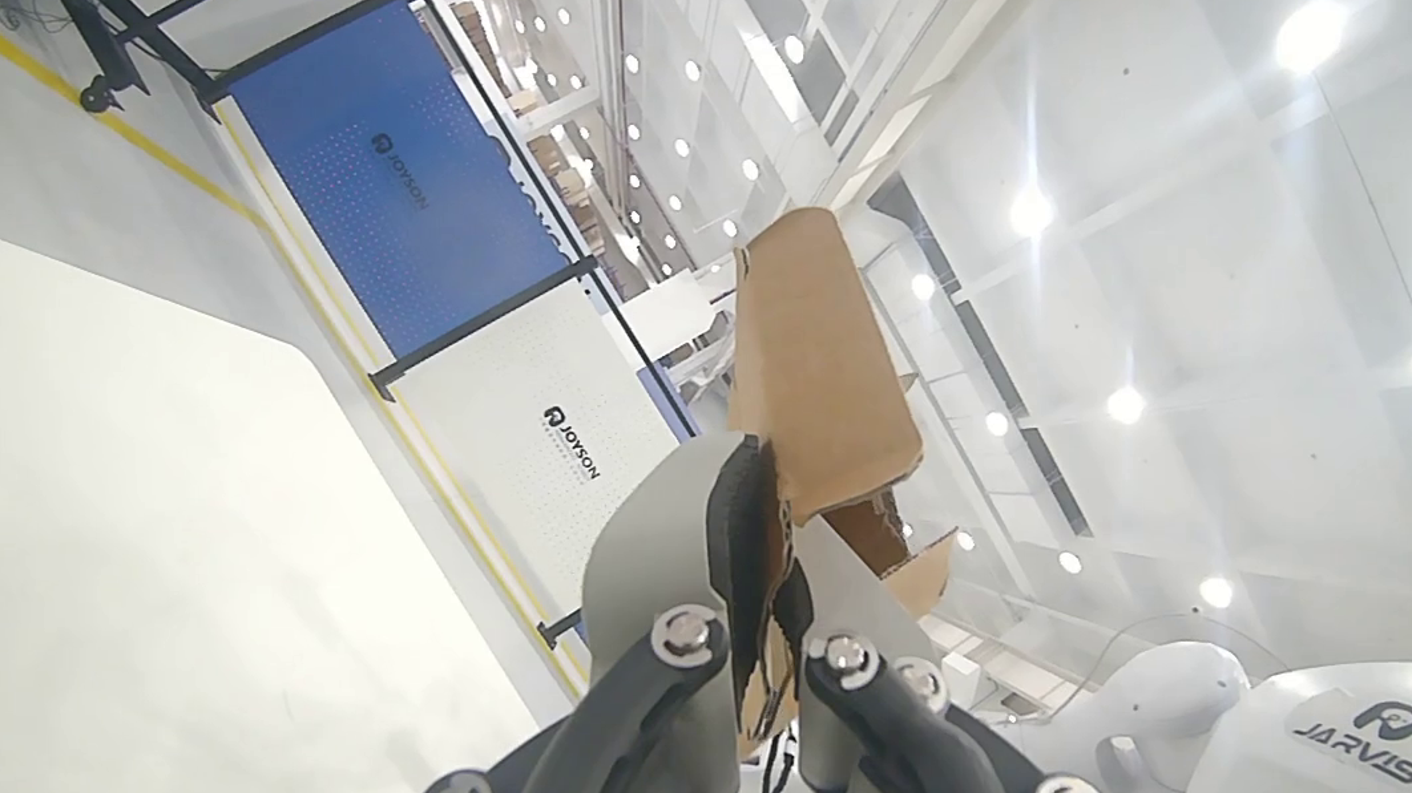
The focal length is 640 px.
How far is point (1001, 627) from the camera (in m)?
6.905
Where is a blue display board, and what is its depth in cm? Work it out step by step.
Pixel: (362, 121)
Edge pixels: (318, 38), (484, 309)
Size in the image = sqrt((484 - 318)^2 + (309 - 38)^2) = 318 px
Physical size: about 145.7 cm
Depth = focal length * physical size / size in the image = 640 * 145.7 / 318 = 293.2 cm
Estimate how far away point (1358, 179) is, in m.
2.758
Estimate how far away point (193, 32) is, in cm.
241.2
